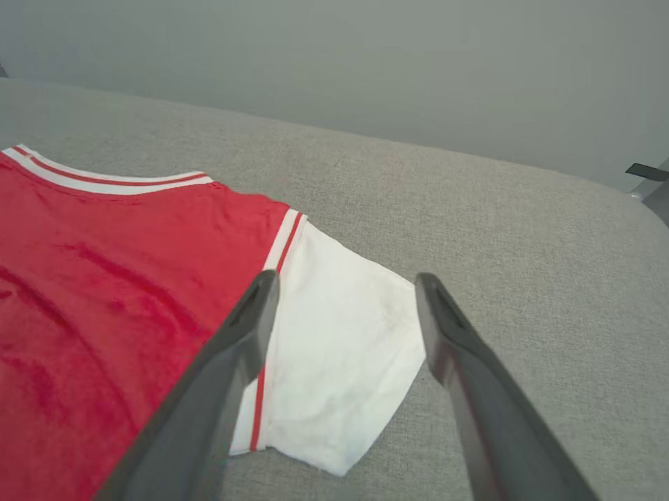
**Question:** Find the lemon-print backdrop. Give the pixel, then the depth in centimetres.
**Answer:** I can't tell, because I don't see any lemon-print backdrop.

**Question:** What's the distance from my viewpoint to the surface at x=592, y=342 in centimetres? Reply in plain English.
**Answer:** That's 23.6 cm.

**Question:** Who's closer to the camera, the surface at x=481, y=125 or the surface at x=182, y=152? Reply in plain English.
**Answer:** The surface at x=182, y=152 is the nearer one.

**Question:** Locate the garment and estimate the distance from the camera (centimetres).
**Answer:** x=63, y=278, 20.2 cm

